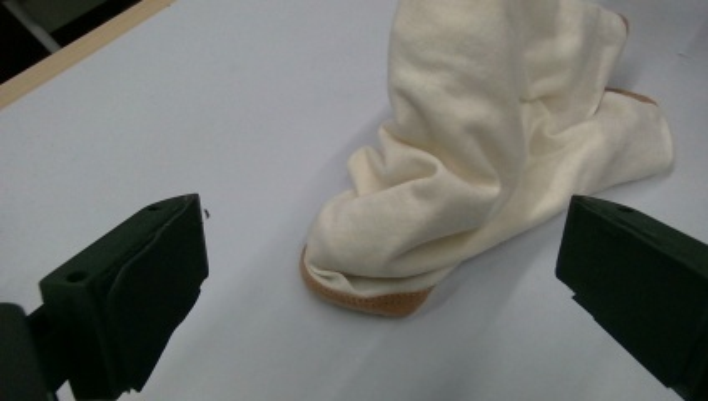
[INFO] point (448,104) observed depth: 11.7 centimetres
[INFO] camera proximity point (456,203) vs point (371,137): point (456,203)
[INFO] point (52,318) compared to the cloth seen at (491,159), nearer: point (52,318)
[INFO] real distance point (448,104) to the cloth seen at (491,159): 2.6 centimetres
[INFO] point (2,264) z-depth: 19.8 centimetres
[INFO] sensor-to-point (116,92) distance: 27.3 centimetres
